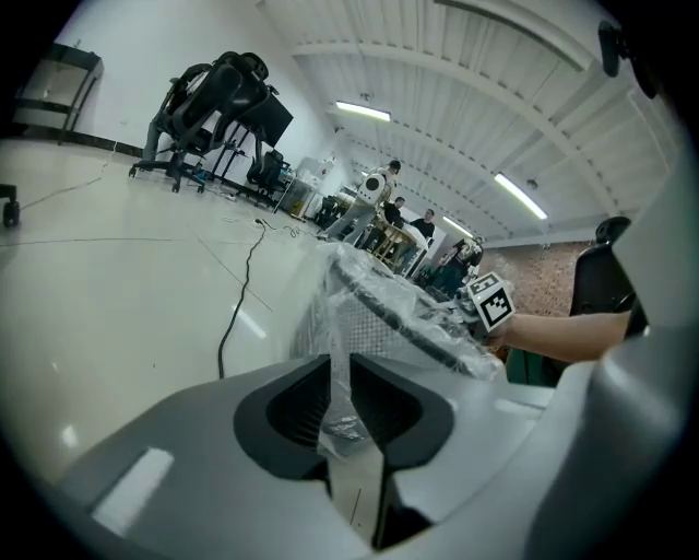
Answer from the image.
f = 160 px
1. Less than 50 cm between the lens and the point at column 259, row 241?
no
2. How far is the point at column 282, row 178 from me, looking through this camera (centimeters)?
310 cm
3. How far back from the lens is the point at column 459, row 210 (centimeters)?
429 cm
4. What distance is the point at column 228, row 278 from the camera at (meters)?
0.45 m
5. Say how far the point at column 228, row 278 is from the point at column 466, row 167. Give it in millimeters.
4278 mm
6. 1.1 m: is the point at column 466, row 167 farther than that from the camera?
yes
